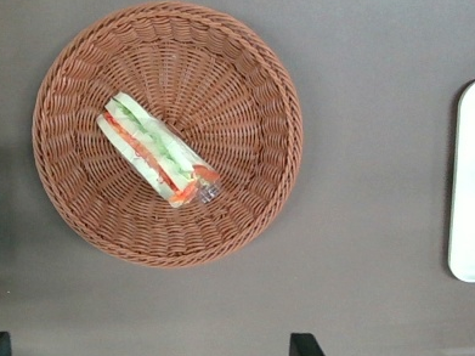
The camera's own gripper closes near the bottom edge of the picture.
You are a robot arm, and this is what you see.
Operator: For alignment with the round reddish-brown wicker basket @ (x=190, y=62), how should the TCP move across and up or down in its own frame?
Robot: Right: 1.5cm; up: 13.2cm.
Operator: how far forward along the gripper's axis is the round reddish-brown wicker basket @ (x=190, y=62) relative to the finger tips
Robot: 38.8cm.
